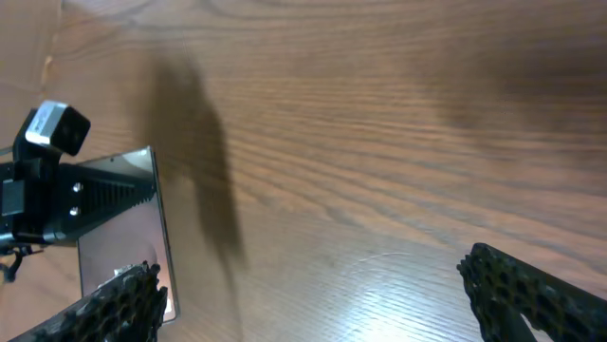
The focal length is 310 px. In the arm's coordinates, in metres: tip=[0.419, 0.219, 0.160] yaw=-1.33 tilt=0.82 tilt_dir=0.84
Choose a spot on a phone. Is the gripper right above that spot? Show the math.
Phone: pixel (127, 241)
Going straight down, the gripper lands at: (415, 256)
Error right in the picture: about -0.232 m
Error up in the picture: about 0.008 m
Picture right, in the arm's axes = (cos(yaw), sin(yaw)) = (cos(-1.33), sin(-1.33)) = (0.238, -0.971)
Picture up, in the arm's axes = (-sin(yaw), cos(yaw)) = (0.971, 0.238)
Move = error right * picture right + error up * picture up = -0.232 * (0.238, -0.971) + 0.008 * (0.971, 0.238) = (-0.047, 0.227) m
Target = tip + move = (0.419, 0.219) + (-0.047, 0.227) = (0.372, 0.446) m
Distance to move = sqrt((-0.047)^2 + 0.227^2) = 0.232 m
Lined up (within 0.02 m)? 0.232 >= 0.02, so no
